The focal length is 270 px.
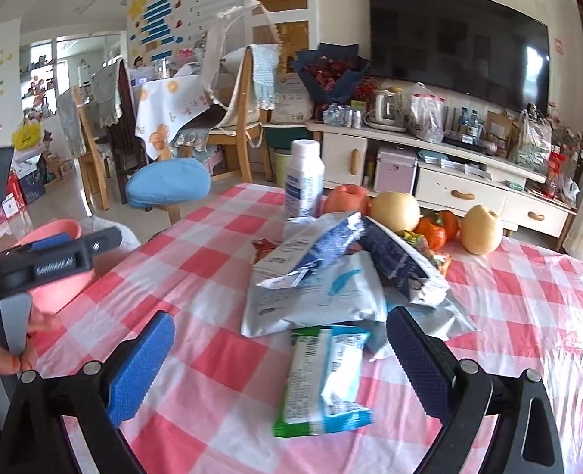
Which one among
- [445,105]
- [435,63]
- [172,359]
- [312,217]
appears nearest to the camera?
[172,359]

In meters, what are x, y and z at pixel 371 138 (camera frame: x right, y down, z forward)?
(0.421, -0.511, 1.262)

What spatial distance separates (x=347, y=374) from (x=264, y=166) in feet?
5.518

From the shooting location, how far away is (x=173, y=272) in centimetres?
32.4

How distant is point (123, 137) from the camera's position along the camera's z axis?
1230mm

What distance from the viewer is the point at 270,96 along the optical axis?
4.388ft

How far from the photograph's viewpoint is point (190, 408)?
0.175 metres

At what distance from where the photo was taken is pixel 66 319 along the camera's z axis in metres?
0.230

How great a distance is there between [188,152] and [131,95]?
51.4 centimetres

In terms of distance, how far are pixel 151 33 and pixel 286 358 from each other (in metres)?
2.759

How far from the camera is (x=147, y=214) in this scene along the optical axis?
1434 millimetres

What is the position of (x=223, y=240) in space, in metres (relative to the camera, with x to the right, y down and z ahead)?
(-0.104, 0.005, 0.392)

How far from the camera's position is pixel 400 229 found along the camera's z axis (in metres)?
0.362

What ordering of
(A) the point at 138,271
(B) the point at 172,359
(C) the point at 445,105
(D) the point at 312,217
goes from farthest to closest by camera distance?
(C) the point at 445,105 > (D) the point at 312,217 > (A) the point at 138,271 > (B) the point at 172,359

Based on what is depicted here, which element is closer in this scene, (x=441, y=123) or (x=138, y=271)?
(x=138, y=271)

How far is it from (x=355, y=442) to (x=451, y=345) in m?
0.147

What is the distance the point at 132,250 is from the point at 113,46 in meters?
5.217

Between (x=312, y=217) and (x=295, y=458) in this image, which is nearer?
(x=295, y=458)

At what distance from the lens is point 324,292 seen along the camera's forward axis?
24.8cm

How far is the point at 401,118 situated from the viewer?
125.0 centimetres

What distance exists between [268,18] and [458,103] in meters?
1.229

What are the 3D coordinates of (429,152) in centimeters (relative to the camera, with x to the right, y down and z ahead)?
(76.3, -45.8, 125.4)
